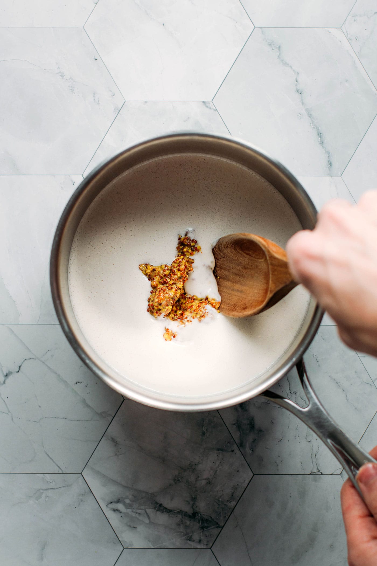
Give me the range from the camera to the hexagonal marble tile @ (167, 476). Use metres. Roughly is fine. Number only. 0.51
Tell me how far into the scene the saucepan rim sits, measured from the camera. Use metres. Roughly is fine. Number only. 0.40
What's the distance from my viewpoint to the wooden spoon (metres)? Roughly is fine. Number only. 0.41
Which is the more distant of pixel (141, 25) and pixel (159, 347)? pixel (141, 25)
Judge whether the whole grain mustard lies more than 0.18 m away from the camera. Yes.
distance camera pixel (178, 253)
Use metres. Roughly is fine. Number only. 0.45
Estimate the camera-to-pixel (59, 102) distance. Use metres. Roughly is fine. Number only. 0.50
